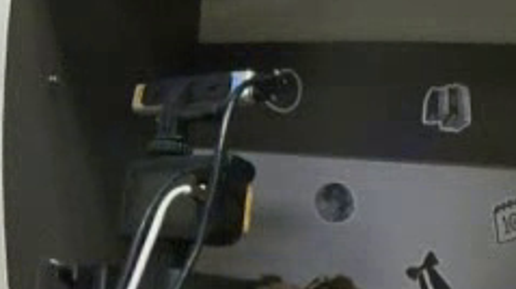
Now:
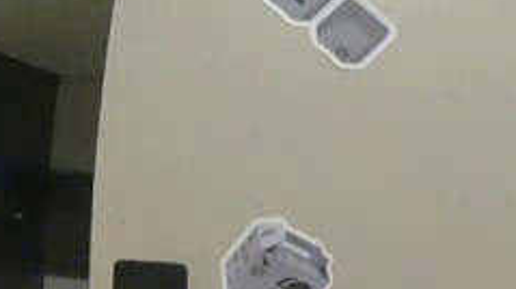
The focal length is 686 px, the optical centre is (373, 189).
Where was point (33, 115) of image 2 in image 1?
out of view
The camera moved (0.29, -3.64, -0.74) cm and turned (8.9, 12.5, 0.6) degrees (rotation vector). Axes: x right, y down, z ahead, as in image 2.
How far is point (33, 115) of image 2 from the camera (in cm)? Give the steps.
Match in image 1: out of view, so can't triangulate
Depth ≈ 64.5 cm
